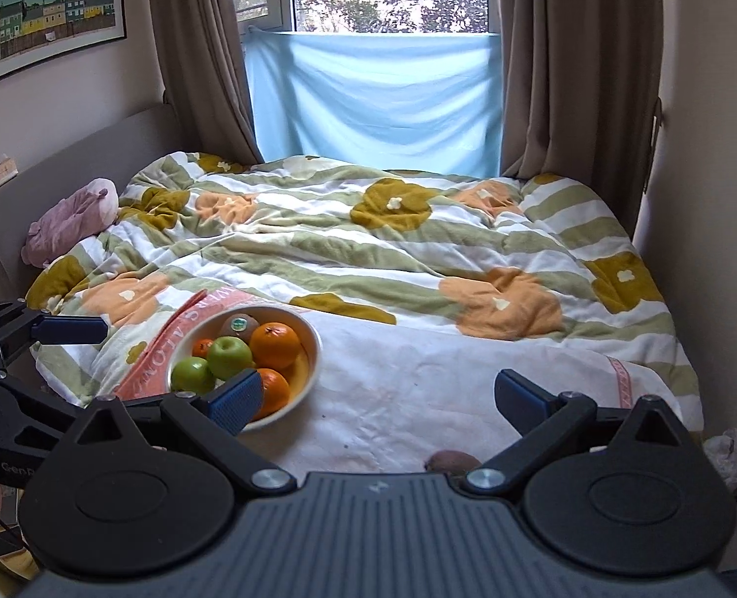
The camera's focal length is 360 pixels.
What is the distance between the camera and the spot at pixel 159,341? ~46.6 cm
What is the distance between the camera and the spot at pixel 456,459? ~30.5 cm
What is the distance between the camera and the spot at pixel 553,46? ~86.1 cm
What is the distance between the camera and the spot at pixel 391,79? ~135.7 cm
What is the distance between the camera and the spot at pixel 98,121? ~111.3 cm
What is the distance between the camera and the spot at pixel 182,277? ~96.1 cm
